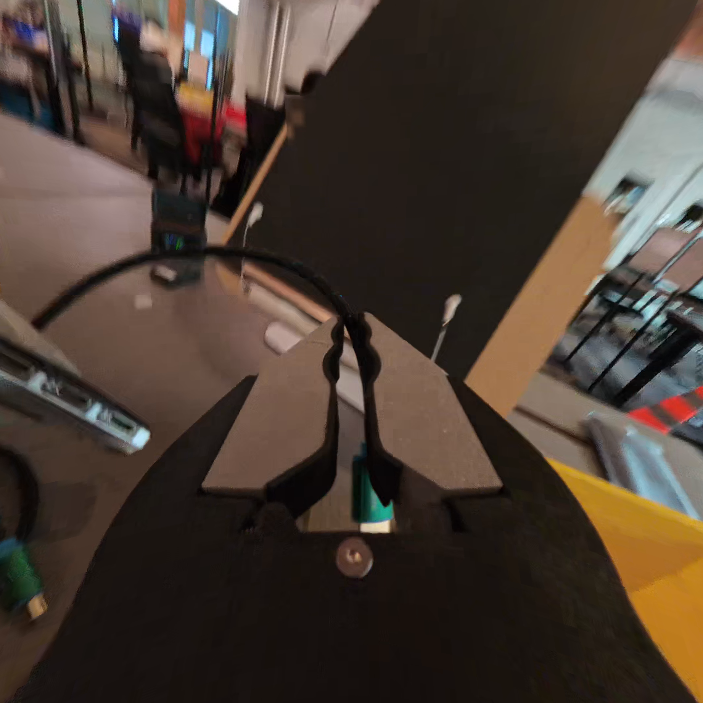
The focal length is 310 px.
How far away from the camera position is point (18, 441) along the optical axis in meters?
0.22

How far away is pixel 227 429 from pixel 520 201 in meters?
0.30

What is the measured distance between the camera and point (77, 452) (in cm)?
22.8

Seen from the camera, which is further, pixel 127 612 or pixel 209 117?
pixel 209 117

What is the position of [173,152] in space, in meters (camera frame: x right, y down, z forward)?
(-1.238, -1.390, 2.124)

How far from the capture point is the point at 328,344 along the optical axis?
4.35 inches

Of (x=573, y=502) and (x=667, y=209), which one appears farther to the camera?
(x=667, y=209)

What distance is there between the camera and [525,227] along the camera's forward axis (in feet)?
0.87

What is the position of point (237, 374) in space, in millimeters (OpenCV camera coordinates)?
(-125, 25, 340)

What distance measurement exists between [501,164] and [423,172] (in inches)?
2.72

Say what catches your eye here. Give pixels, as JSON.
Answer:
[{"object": "black braided cable", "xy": [232, 253]}]

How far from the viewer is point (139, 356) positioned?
1.038ft

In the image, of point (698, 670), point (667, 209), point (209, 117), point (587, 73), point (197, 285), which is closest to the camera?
point (698, 670)

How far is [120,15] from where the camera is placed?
12.794ft

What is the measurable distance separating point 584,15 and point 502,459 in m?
0.45

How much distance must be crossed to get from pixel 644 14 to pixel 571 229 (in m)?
0.22

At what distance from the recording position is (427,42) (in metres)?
0.31

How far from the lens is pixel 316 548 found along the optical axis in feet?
0.17
